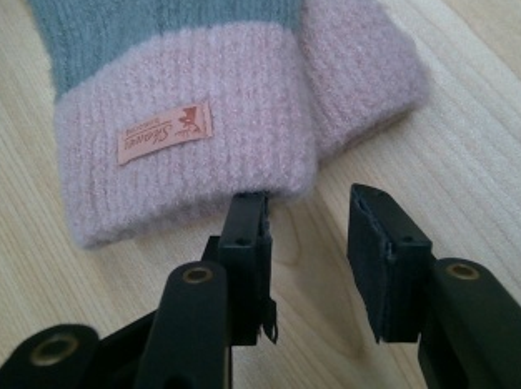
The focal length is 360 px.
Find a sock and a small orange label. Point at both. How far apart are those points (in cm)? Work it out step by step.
Sock: at (188, 52), depth ~ 10.9 cm
Small orange label: at (180, 125), depth ~ 10.4 cm
Offset in the image plane ~ 2.3 cm
Depth offset = 10.9 - 10.4 = 0.5 cm
Total distance = sqrt(offset in the image plane**2 + depth offset**2) = sqrt(2.3**2 + 0.5**2) = 2.4 cm
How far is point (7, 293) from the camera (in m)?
0.14
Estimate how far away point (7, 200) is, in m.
0.14
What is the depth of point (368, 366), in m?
0.12
